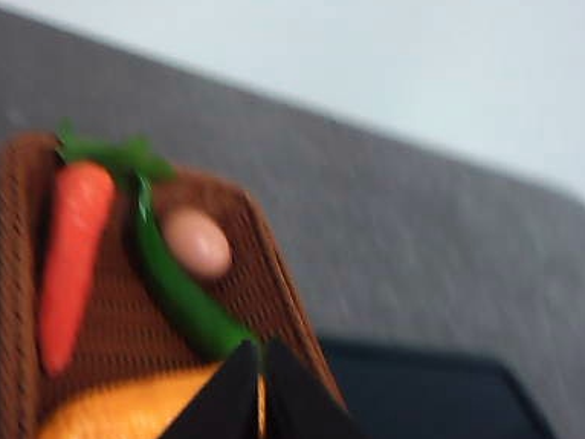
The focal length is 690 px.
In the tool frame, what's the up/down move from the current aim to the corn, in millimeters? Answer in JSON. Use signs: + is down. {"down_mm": 154}
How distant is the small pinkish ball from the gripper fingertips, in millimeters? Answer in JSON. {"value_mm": 377}
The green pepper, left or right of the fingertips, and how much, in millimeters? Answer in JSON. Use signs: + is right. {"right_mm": -58}
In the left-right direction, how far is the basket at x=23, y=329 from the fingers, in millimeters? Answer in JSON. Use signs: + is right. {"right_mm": -119}
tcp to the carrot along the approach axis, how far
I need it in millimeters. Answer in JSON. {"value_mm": 273}
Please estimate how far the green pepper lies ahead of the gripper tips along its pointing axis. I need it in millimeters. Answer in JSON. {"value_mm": 310}
